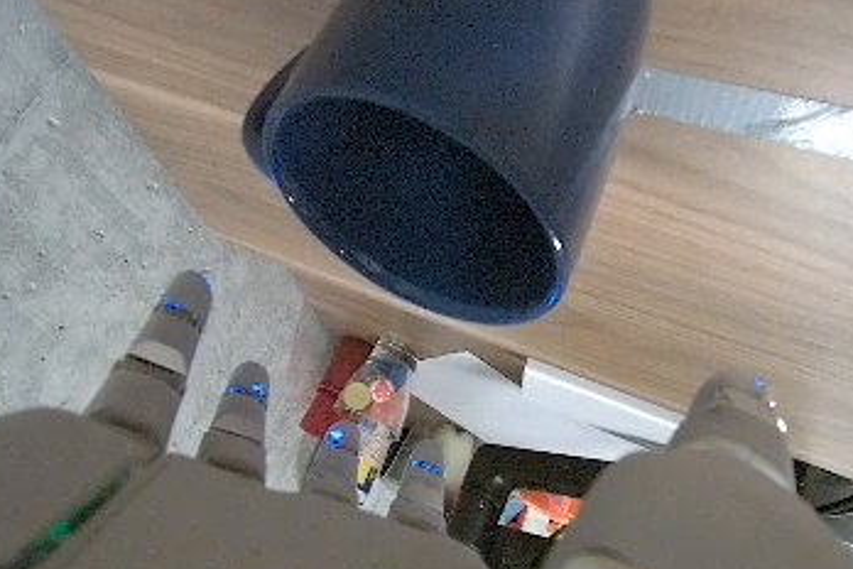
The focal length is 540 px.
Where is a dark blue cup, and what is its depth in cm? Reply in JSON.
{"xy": [442, 118], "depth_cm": 10.2}
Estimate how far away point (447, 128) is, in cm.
10.3
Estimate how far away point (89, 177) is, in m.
0.374
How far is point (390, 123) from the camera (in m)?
0.176
